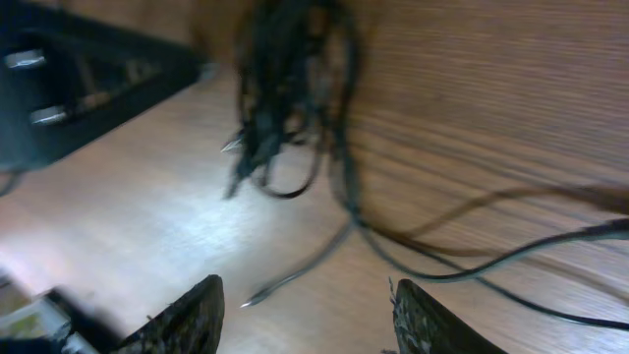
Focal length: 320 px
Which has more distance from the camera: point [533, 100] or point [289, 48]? point [289, 48]
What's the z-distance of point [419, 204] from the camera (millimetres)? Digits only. 190
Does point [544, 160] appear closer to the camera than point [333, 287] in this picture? Yes.
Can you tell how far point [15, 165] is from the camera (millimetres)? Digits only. 124
